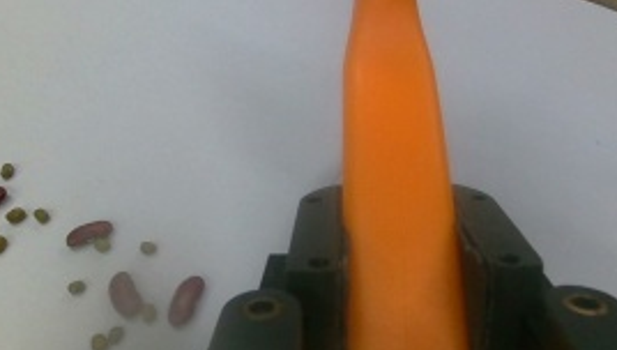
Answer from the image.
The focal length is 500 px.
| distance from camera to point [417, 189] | 7.8cm. |
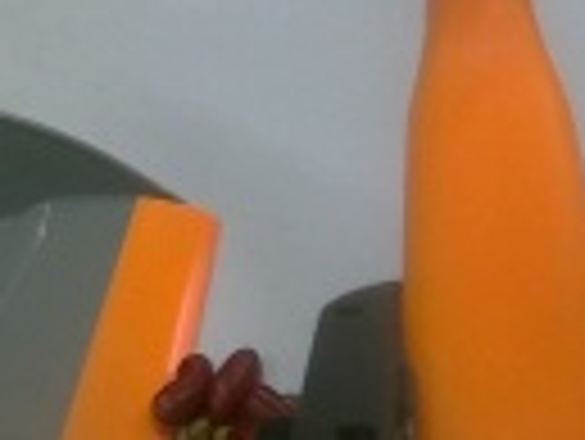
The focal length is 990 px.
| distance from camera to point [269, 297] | 19.3cm. |
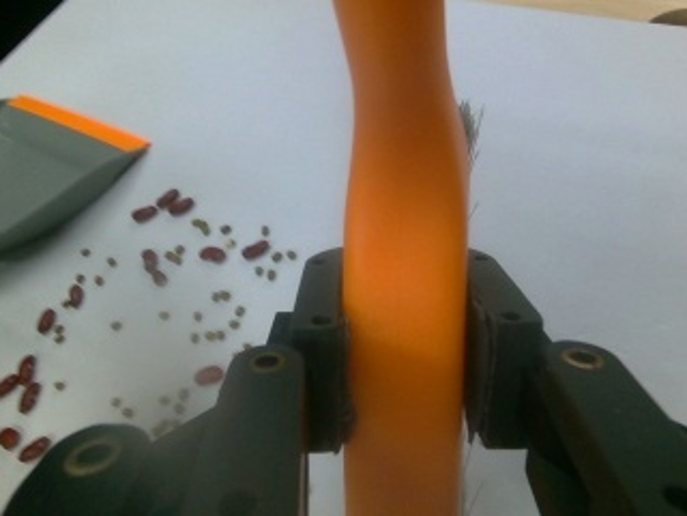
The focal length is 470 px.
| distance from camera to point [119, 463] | 5.5cm. |
